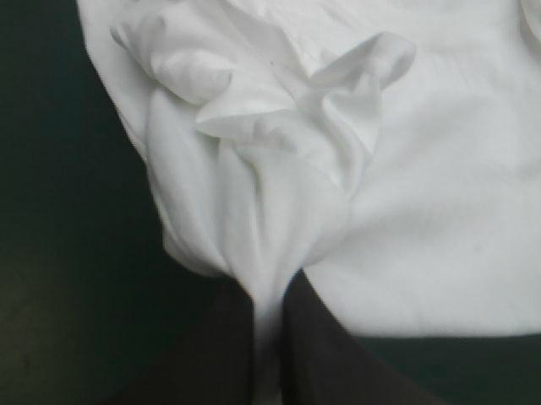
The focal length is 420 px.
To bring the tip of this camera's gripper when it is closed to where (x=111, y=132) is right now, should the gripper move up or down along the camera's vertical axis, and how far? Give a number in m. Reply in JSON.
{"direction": "up", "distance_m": 0.061}

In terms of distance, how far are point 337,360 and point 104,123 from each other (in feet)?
0.707

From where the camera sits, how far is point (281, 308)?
0.094 meters

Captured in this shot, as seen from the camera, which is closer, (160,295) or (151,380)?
(151,380)

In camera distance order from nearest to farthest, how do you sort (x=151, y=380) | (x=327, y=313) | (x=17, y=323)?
(x=151, y=380) → (x=327, y=313) → (x=17, y=323)

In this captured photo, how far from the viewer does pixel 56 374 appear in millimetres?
232

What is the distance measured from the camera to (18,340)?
0.232 meters

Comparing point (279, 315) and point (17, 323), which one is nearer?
point (279, 315)

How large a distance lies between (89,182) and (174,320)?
0.093 m

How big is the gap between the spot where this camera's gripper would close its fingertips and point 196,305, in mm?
134

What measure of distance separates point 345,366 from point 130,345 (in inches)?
7.98

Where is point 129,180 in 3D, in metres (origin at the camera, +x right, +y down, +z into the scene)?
(-0.080, -0.001, 0.245)

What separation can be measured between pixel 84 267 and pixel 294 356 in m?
0.199

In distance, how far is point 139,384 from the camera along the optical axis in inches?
2.49

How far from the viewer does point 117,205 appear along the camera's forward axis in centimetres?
24.3

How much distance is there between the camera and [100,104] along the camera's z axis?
24.7cm

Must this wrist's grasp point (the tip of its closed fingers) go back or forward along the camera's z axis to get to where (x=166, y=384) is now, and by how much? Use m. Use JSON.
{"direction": "back", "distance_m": 0.057}

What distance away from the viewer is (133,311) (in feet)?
0.789

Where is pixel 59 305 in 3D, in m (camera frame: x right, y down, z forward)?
(-0.116, 0.070, 0.236)

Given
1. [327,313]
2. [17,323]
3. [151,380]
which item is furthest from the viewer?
[17,323]

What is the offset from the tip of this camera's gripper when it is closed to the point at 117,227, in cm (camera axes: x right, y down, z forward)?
(-8.8, -0.5, 12.2)

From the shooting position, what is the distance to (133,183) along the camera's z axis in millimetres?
245

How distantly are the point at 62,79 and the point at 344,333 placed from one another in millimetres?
231

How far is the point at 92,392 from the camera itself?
0.233 metres

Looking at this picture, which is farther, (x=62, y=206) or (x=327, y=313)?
(x=62, y=206)

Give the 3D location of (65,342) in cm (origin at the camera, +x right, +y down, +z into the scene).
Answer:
(-11.2, 8.9, 23.4)

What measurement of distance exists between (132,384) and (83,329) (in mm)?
199
